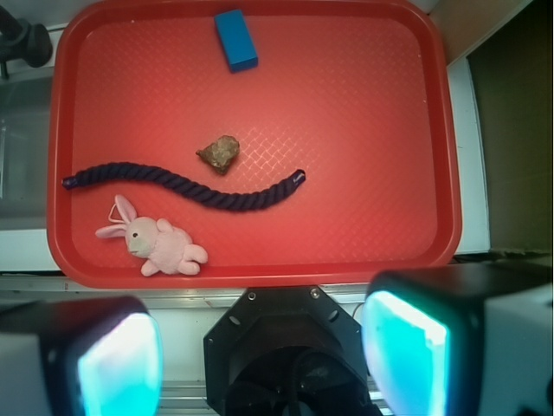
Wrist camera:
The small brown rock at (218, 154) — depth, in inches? 10.7 inches
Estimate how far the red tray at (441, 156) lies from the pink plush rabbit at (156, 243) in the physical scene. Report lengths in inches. 11.8 inches
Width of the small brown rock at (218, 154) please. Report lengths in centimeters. 3.6 centimeters
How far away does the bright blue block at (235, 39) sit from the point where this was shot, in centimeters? 29.4 centimeters
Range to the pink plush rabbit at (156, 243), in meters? 0.265 meters
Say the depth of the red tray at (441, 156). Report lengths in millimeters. 290 millimeters
